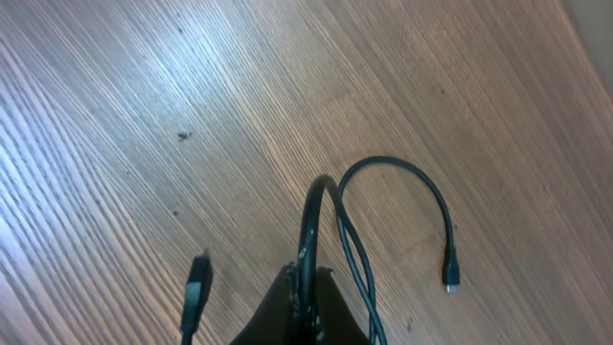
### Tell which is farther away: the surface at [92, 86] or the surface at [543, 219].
The surface at [543, 219].

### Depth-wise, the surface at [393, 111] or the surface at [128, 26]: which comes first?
The surface at [128, 26].

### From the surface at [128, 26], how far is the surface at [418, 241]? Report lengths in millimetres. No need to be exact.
About 328 mm.

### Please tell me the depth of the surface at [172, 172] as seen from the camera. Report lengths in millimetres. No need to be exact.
About 263 mm.

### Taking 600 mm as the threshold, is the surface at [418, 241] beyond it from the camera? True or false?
False.

